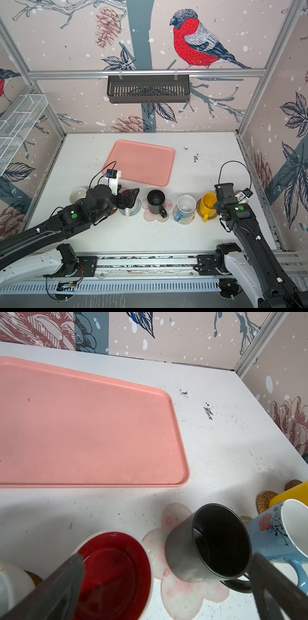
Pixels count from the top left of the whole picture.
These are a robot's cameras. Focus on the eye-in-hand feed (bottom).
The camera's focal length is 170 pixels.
find the forward offset of the flower coaster located at (x=183, y=596) from the fingertips along the approach axis
8.0 centimeters
how much distance between gripper fingers and the salmon tray located at (x=53, y=426)
31.9 centimeters
Tell me how to nudge the arm so it's aiming right at the flower coaster located at (x=183, y=596).
Right: 2.9 centimeters; down: 18.7 centimeters
Vertically, in the gripper's view, how far is the red-inside cup located at (x=117, y=573) from the jaws' center line?
Down: 13.6 centimeters
Should you shift left or right to be lined up with the red-inside cup located at (x=117, y=573)?
Left
